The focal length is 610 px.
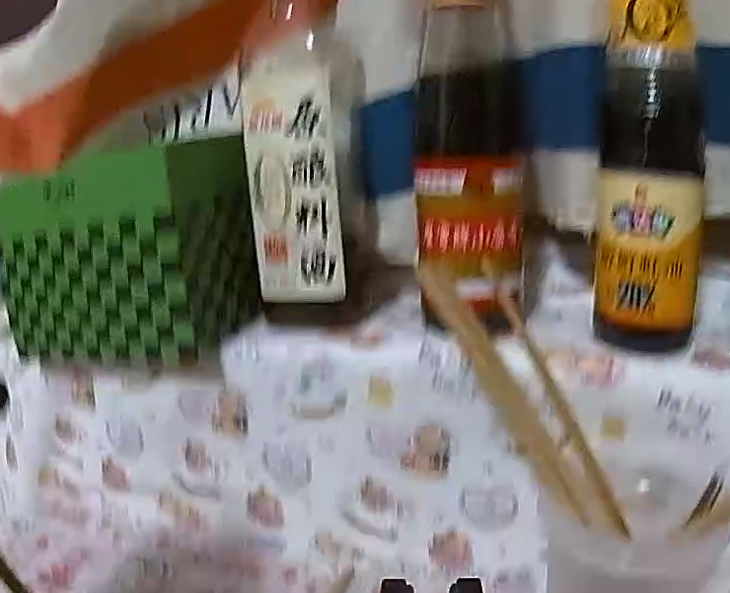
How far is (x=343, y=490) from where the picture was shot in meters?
0.376

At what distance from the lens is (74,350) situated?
38.8cm

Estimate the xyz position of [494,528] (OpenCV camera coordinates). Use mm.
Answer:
(80, 142, 348)

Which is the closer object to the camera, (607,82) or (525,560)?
(607,82)

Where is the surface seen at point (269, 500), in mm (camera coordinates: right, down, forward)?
(-68, 138, 398)

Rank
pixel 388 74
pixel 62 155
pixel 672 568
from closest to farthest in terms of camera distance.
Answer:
pixel 672 568
pixel 388 74
pixel 62 155

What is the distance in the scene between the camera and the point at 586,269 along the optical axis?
404 millimetres

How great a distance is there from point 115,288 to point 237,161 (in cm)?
11.2

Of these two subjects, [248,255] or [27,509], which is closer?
[248,255]

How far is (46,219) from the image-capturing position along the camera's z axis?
0.360 metres

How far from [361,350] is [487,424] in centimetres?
8.4

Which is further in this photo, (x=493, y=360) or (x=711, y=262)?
(x=711, y=262)

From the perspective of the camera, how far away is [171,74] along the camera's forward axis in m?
0.447

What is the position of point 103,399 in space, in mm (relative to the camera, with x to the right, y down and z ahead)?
(-197, 67, 419)

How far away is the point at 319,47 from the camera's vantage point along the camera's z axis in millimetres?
341

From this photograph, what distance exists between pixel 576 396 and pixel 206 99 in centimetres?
36.5

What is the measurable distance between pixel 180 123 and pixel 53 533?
1.152 feet

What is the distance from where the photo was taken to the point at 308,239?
0.369 metres

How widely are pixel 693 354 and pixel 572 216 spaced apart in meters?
0.108

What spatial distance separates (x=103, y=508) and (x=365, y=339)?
0.285 meters

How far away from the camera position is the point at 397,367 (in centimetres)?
34.0

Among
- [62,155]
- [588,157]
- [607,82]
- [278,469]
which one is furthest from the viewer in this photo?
[62,155]

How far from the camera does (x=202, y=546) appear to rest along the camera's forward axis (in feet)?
1.325
